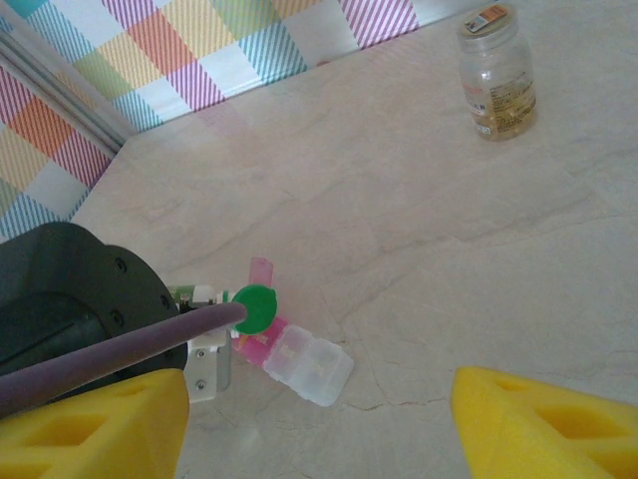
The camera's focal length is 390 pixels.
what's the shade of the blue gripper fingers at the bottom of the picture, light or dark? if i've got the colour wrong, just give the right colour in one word yellow
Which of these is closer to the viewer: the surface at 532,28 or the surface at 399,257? Between the surface at 532,28 and the surface at 399,257, the lens is nearest to the surface at 399,257.
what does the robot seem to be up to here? handling a pill organizer
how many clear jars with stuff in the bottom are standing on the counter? just one
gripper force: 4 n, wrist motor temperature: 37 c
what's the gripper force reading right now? 4 n
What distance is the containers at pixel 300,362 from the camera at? The containers at pixel 300,362 sits 279 millimetres from the camera.
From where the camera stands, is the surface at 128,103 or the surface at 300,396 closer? For the surface at 128,103 versus the surface at 300,396, closer to the camera is the surface at 300,396.
